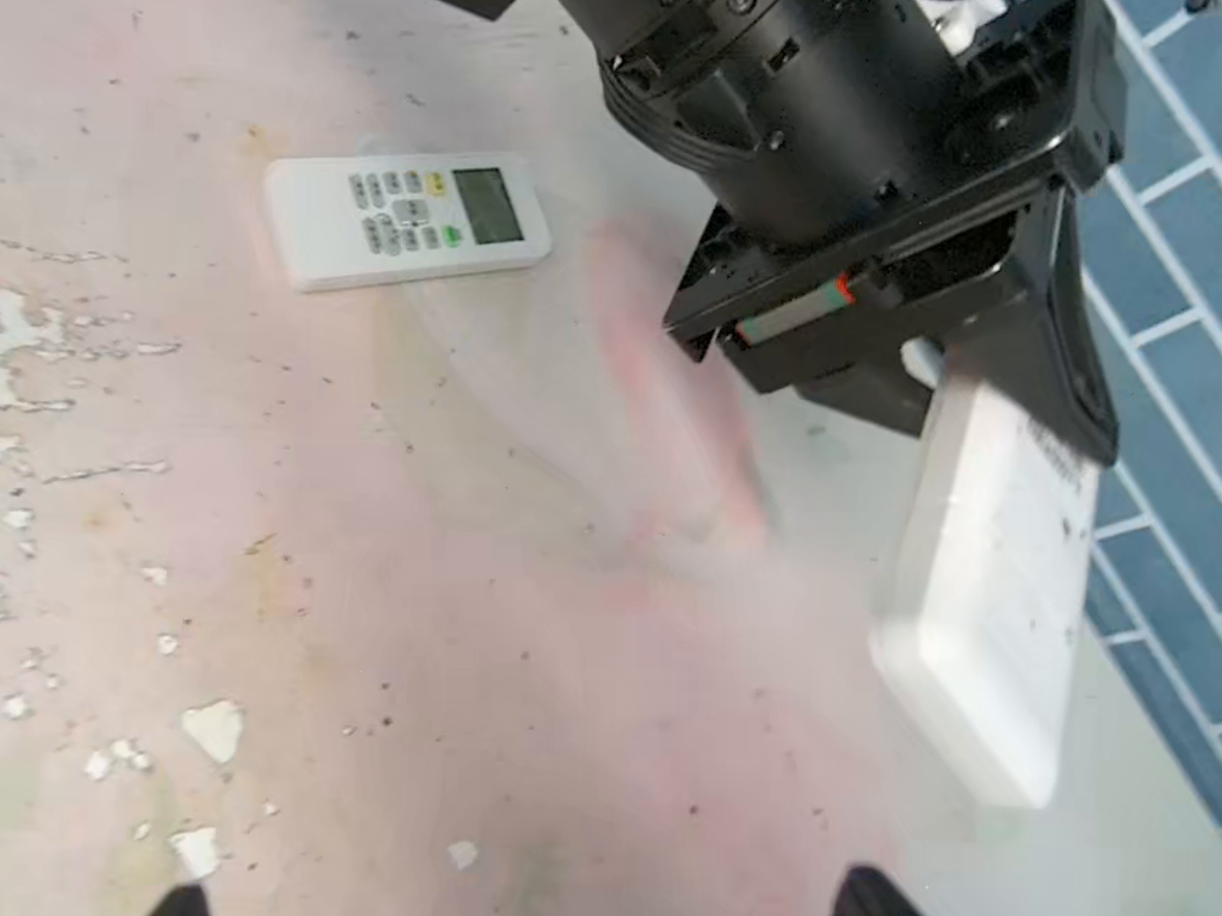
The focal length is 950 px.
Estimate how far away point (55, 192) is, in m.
0.372
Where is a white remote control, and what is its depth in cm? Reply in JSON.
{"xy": [373, 218], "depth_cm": 41.7}
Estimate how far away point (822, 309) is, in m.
0.215
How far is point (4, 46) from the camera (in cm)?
38.5
